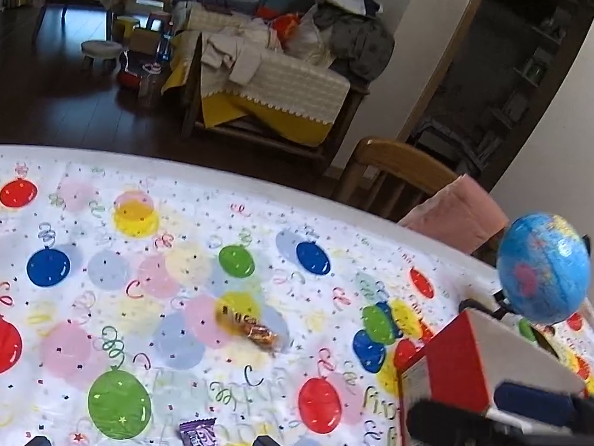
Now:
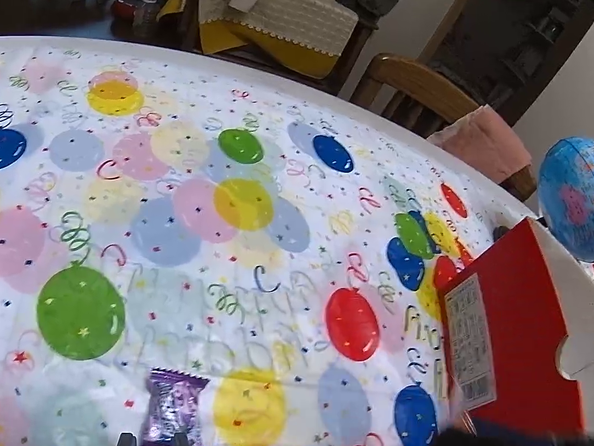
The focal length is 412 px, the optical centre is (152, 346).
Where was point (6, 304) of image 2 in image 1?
[66, 397]
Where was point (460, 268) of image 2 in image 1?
[418, 348]
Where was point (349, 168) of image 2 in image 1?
[326, 270]
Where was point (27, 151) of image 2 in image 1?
[70, 271]
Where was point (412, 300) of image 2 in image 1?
[372, 381]
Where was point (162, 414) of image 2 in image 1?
out of view
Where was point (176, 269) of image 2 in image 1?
[186, 371]
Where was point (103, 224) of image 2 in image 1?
[133, 336]
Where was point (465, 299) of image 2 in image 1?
[417, 376]
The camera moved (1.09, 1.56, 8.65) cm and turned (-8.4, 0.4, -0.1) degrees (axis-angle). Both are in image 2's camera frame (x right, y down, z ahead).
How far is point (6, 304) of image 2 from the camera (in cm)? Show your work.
Match in image 1: (66, 397)
Lens distortion: too large to triangulate
Estimated depth ~ 19.5 cm
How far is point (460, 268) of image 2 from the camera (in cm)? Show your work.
Match in image 1: (418, 348)
Lens distortion: too large to triangulate
Estimated depth ~ 28.4 cm
